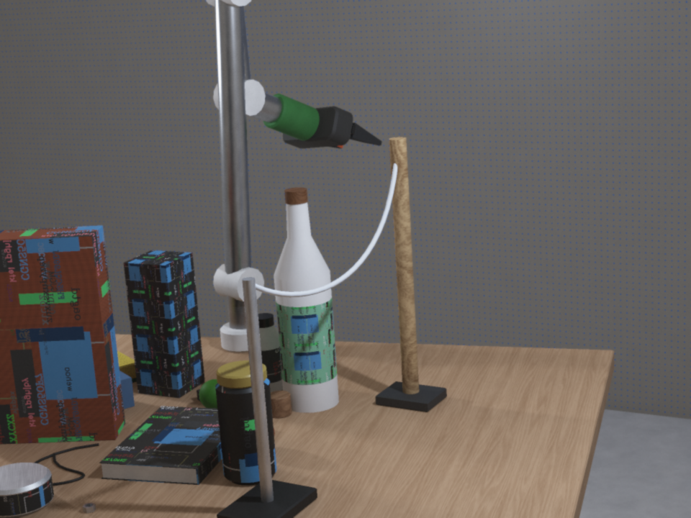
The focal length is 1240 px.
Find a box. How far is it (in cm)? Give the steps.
Position in the image: (164, 323)
Edge pixels: (157, 250), (171, 396)
Apparent size = √((171 − 157)² + (396 − 250)²) = 147 px
Real size ≈ 21.0 cm
Depth = focal length × real size ÷ apparent size = 1240 × 21.0 ÷ 147 = 177.1 cm
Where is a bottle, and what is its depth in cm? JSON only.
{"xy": [305, 315], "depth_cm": 164.5}
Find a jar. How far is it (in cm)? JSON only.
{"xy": [241, 423], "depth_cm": 144.1}
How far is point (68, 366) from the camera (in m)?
1.61
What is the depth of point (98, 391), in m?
1.61
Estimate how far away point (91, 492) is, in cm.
147.5
